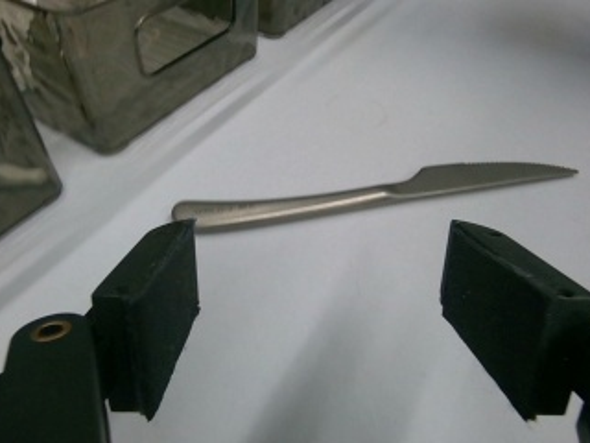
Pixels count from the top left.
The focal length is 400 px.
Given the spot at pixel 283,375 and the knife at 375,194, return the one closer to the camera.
the spot at pixel 283,375

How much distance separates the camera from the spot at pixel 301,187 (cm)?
21.8 cm

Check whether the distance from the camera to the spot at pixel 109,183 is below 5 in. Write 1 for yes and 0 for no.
0

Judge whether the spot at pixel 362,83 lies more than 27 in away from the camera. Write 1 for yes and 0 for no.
0

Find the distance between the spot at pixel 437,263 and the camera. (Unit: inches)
7.6 in

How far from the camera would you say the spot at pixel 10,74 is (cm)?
15.2 cm

